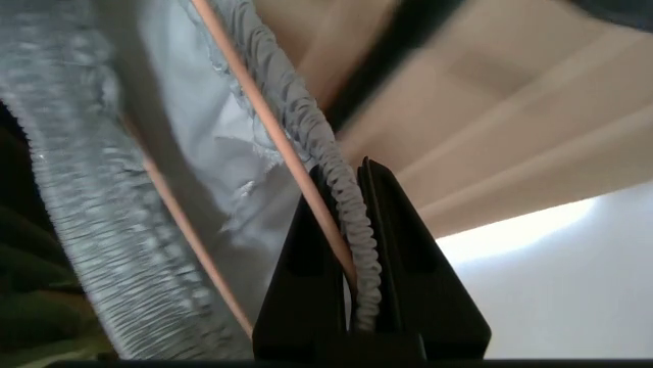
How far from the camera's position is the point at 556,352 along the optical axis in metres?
0.80

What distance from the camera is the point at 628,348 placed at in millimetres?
686
